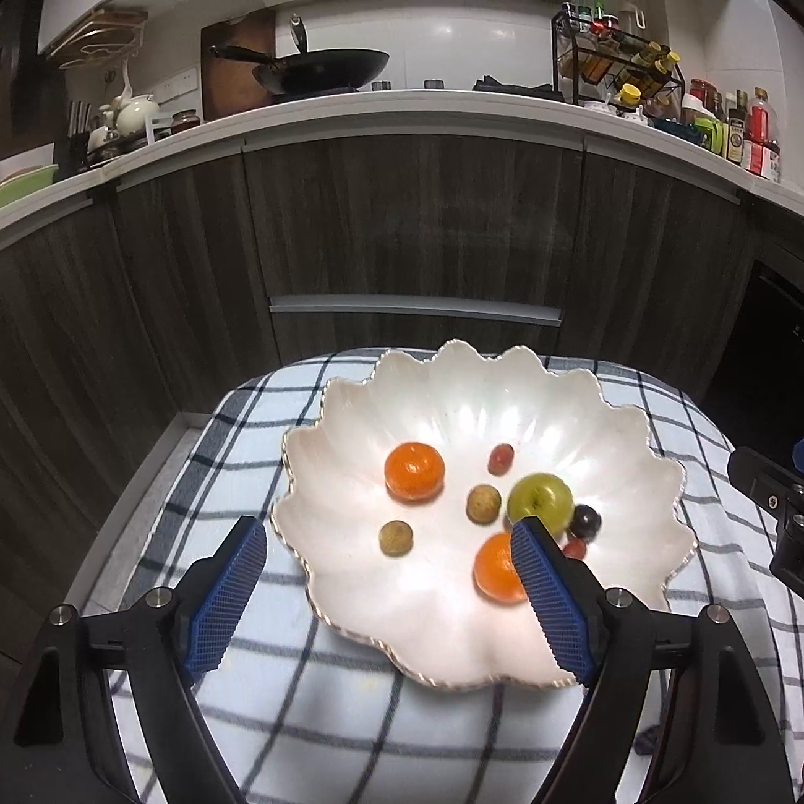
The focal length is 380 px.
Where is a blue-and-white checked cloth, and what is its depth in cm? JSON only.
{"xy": [312, 718], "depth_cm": 17.0}
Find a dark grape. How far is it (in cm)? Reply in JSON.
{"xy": [586, 520], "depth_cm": 23.7}
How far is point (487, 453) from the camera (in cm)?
32.1
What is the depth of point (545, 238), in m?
0.565
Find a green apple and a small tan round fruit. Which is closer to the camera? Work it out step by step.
Green apple: at (542, 495), depth ~ 23.1 cm
Small tan round fruit: at (483, 503), depth ~ 25.7 cm
Depths: 23.1 < 25.7
Closer to the camera: green apple
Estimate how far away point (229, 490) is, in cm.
29.9
